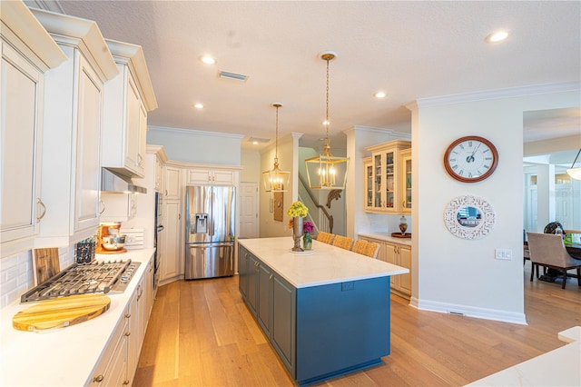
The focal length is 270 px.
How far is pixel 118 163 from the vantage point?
173cm

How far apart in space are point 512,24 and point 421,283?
296 centimetres

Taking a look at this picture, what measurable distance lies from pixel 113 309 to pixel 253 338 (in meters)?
1.68

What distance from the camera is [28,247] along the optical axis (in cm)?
114

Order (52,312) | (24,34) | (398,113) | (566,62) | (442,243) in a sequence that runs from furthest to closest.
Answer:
(398,113), (442,243), (566,62), (52,312), (24,34)

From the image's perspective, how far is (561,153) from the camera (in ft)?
20.2

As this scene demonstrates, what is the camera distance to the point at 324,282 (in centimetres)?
203

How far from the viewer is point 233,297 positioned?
13.1ft

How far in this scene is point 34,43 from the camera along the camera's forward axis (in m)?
1.09

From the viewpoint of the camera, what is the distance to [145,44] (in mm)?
2303

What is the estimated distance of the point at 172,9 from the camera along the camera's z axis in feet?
6.17

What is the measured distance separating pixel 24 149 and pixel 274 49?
1938 millimetres

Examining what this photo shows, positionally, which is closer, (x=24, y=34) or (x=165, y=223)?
(x=24, y=34)

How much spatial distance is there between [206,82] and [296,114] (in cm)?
156

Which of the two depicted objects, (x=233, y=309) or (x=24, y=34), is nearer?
(x=24, y=34)

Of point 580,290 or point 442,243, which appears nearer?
point 442,243

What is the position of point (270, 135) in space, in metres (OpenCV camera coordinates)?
(-0.43, -1.23, 5.71)

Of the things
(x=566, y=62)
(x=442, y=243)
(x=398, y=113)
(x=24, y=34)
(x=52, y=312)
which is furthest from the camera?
(x=398, y=113)

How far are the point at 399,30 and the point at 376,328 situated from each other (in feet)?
8.04

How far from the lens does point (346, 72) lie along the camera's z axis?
280 centimetres

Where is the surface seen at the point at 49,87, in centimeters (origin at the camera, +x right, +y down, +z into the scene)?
(-112, -49, 125)

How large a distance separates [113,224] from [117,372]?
74.2 inches

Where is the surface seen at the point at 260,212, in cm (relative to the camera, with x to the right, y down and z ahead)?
(-83, 52, 754)
